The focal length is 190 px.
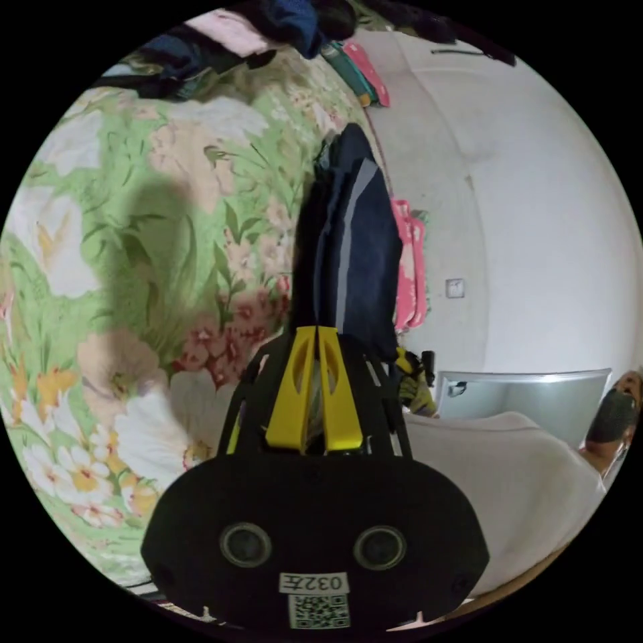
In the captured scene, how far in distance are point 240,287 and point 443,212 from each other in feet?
3.430

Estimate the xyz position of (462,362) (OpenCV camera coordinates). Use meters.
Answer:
(0.745, 0.181, 0.841)

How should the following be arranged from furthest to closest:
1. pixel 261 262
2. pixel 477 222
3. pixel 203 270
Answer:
pixel 477 222 > pixel 261 262 > pixel 203 270

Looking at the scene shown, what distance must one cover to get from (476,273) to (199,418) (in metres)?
1.096

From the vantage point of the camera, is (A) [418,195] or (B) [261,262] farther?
(A) [418,195]

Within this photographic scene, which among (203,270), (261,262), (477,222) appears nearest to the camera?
(203,270)

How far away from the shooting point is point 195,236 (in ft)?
0.336

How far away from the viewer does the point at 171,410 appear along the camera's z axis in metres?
0.089

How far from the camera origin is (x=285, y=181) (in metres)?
0.172

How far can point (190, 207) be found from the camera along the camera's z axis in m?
0.095

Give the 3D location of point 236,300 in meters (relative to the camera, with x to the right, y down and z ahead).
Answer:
(-0.067, -0.021, 0.134)

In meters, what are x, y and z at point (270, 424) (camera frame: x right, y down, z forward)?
(-0.020, 0.037, 0.065)

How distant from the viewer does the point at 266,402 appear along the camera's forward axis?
0.072m

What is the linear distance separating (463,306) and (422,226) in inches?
17.49

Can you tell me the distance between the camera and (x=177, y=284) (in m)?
0.095

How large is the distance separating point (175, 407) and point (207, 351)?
1.77 inches

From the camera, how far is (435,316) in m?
0.881

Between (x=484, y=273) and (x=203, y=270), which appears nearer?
(x=203, y=270)

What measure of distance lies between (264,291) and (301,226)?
0.335 ft

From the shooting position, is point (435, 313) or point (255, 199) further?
point (435, 313)

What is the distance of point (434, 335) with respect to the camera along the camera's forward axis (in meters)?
0.902

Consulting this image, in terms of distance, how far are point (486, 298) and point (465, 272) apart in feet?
0.550

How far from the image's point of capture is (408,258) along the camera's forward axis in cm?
72.6
